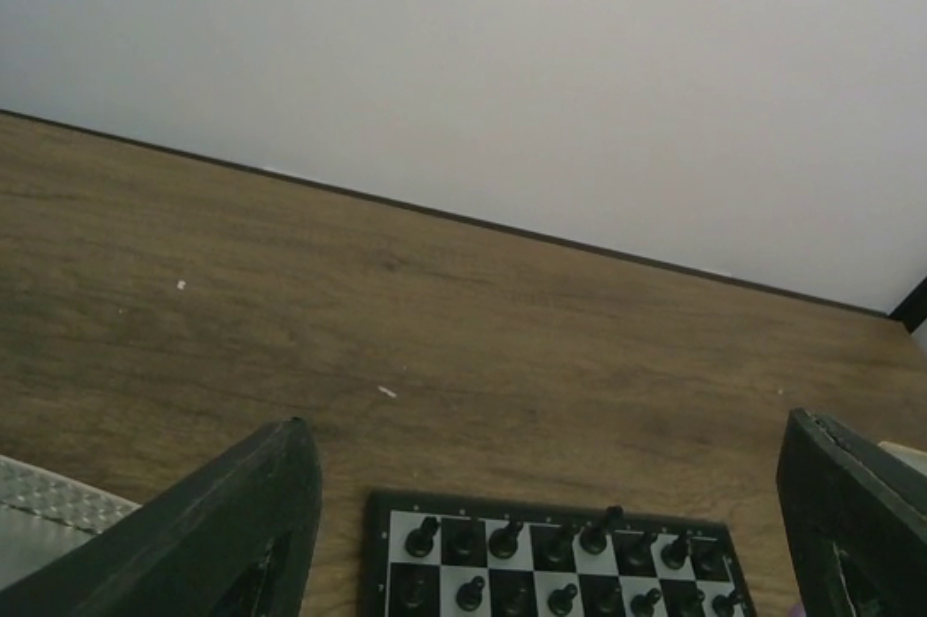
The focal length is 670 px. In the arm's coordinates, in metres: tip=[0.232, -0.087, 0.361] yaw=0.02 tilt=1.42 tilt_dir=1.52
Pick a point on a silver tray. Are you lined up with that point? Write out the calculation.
Silver tray: pixel (38, 501)
Where the gripper would land if it went straight down: below the image
Offset right in the image ≈ -0.161 m
Offset up in the image ≈ 0.150 m
Image right, in the arm's axes = (cos(yaw), sin(yaw)) = (cos(0.02), sin(0.02)) = (1.000, 0.020)
Image up, in the arm's axes = (-sin(yaw), cos(yaw)) = (-0.020, 1.000)
Move = offset right × image right + offset up × image up = -0.161 × (1.000, 0.020) + 0.150 × (-0.020, 1.000) = (-0.164, 0.147) m
New position = tip + move = (0.232, -0.087) + (-0.164, 0.147) = (0.068, 0.060) m
Length of the move = √((-0.164)² + 0.147²) = 0.220 m
Lined up (within 0.02 m)? 0.220 ≥ 0.02, so no
